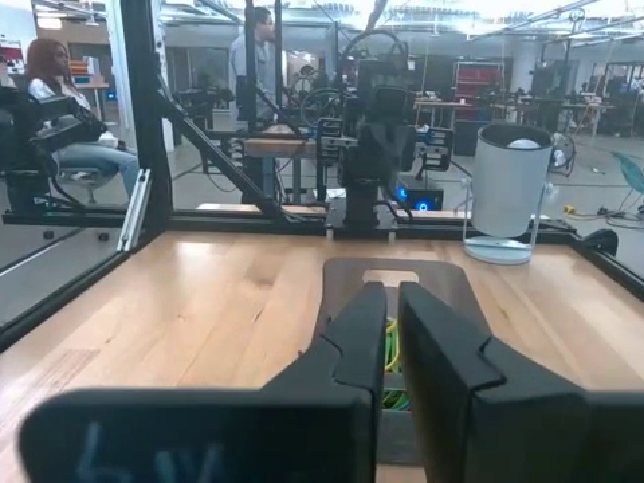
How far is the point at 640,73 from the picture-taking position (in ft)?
10.43

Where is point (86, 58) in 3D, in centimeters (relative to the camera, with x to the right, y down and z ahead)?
(-199.5, -155.6, 379.1)

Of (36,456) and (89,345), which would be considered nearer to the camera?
(36,456)

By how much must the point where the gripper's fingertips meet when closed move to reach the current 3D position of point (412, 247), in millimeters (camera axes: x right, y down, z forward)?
(134, -8, 610)

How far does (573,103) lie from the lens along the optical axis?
127.90 inches

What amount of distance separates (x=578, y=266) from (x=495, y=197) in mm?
176

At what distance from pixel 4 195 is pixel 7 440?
57.4 cm

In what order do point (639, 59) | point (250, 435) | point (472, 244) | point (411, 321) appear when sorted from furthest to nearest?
point (639, 59), point (472, 244), point (411, 321), point (250, 435)

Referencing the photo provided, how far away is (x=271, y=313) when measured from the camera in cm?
50.9

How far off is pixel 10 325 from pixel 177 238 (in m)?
0.31

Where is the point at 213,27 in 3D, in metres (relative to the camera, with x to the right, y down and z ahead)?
(-0.812, -1.618, 3.326)

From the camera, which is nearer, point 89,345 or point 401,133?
point 89,345

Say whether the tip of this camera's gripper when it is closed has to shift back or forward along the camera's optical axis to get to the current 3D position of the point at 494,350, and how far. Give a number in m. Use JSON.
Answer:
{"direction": "back", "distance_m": 0.039}

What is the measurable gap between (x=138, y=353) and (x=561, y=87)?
367.6 cm

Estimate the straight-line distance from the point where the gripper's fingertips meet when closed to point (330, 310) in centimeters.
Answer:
33.4

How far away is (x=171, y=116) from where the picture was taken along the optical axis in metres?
0.72

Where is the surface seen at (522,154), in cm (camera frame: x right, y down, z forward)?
(27.9, -12.0, 58.9)

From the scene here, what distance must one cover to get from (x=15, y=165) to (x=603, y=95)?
380.9 centimetres

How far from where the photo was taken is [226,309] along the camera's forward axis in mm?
516

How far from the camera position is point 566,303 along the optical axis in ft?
1.74

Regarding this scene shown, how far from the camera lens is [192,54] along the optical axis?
11.063 feet

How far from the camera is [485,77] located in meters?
3.17

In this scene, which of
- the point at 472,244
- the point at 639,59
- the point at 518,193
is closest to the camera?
the point at 518,193

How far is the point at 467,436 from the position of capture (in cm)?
6.4

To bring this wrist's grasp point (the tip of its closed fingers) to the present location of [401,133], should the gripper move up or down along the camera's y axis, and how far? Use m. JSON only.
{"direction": "up", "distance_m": 0.159}

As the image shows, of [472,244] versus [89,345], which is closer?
[89,345]

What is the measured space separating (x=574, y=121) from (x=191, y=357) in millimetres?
3697
